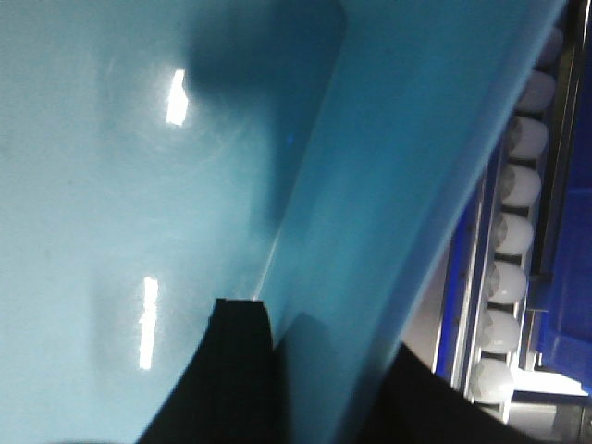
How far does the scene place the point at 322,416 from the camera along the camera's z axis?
0.074 metres

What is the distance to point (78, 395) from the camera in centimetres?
19.1

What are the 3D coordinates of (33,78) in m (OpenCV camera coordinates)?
(-0.089, -0.044, 0.156)

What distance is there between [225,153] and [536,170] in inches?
8.29

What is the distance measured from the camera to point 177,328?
0.637 feet

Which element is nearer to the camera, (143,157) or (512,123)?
(143,157)

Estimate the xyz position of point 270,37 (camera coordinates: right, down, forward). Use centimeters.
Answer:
(-0.9, -6.3, 17.0)

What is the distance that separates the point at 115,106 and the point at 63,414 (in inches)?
5.07

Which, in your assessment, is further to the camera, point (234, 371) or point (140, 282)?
point (140, 282)

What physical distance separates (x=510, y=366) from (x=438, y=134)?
0.275m

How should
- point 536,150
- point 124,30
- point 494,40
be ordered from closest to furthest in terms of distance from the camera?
point 494,40 → point 124,30 → point 536,150

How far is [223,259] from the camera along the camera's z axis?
187mm

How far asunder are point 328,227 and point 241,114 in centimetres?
7.7

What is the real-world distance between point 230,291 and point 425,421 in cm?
13.1

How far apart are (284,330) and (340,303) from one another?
1.22 inches

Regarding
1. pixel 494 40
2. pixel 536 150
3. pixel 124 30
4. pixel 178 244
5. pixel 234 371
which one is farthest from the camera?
pixel 536 150

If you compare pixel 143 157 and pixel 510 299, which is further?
pixel 510 299

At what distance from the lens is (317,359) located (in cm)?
8.3

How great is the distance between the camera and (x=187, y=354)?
199 millimetres

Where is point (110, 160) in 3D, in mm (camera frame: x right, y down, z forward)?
(-68, -17, 169)

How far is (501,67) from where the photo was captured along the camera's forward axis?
0.195 feet

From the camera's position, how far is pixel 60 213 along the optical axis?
0.171 m

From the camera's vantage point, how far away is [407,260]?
0.220ft
